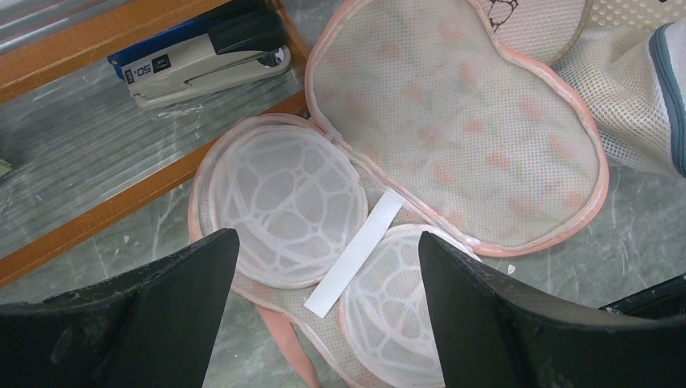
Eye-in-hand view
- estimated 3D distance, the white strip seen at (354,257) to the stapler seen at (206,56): 22.3 cm
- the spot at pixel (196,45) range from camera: 29.8 cm
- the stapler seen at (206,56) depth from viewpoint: 29.9 cm
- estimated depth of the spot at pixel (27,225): 30.5 cm
